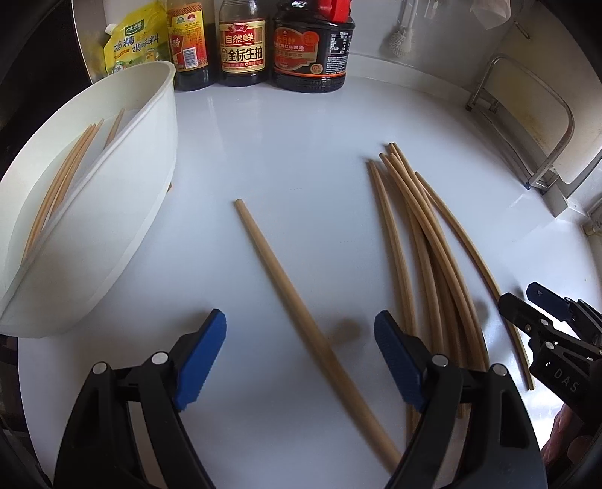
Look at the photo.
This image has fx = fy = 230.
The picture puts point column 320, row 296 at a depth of 13.1 cm.
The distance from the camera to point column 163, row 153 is 12.0 cm.
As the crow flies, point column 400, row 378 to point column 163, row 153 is 17.8 cm.
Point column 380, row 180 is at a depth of 17.2 cm.
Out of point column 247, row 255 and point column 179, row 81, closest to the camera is point column 247, row 255.
